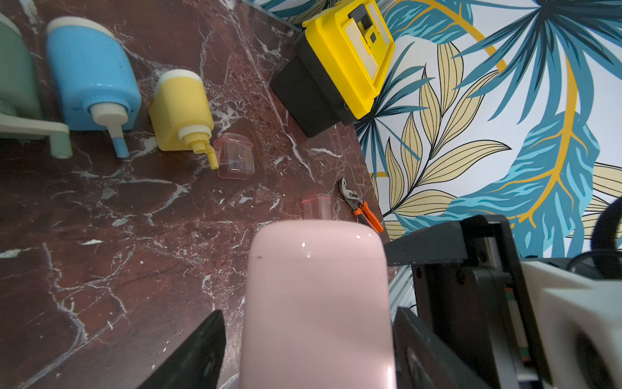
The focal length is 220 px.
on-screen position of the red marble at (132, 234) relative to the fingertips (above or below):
above
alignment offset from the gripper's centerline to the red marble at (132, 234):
20.1 cm to the left, 6.2 cm down
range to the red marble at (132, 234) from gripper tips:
25.1 cm
